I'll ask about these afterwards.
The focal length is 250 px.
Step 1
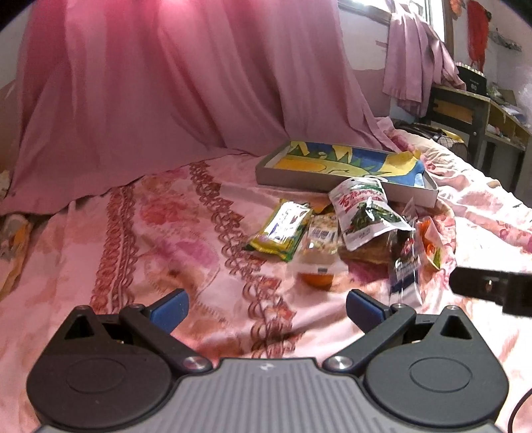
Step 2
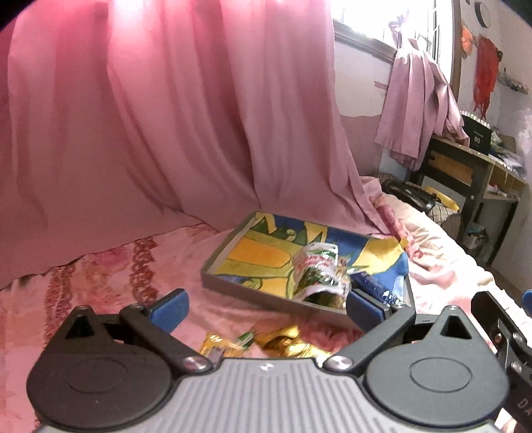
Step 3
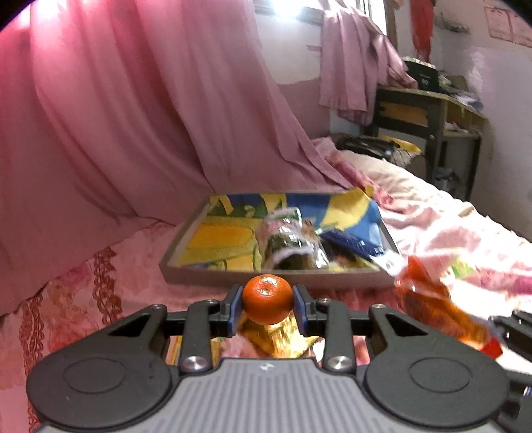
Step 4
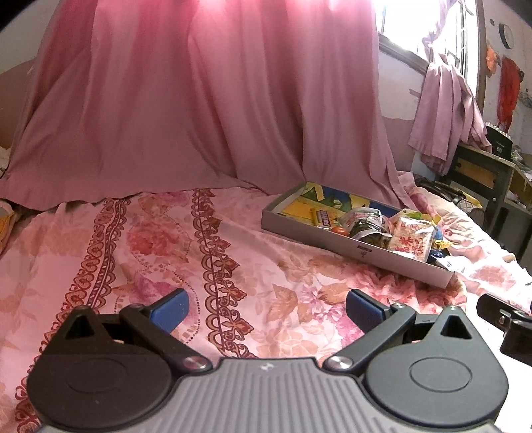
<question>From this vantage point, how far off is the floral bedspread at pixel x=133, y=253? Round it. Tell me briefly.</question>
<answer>About 12 in.</answer>
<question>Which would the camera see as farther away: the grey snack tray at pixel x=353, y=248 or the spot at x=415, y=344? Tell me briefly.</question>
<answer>The grey snack tray at pixel x=353, y=248 lies farther out.</answer>
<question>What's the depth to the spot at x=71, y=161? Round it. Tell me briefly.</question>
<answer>The depth is 16 in.</answer>
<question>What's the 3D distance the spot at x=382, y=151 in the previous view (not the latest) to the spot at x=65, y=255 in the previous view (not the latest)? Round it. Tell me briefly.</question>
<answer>Somewhere around 34 in.</answer>
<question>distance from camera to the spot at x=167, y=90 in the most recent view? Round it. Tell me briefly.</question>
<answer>21 in.</answer>
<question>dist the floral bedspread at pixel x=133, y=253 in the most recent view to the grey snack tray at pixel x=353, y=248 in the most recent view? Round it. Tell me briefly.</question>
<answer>It comes to 13 in.</answer>
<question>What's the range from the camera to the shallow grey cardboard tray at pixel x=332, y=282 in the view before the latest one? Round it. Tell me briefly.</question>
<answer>It's roughly 13 in from the lens.</answer>
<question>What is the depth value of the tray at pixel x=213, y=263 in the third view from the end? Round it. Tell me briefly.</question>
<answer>That's 17 in.</answer>
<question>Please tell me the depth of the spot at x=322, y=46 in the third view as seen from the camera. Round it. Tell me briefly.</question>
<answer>About 28 in.</answer>
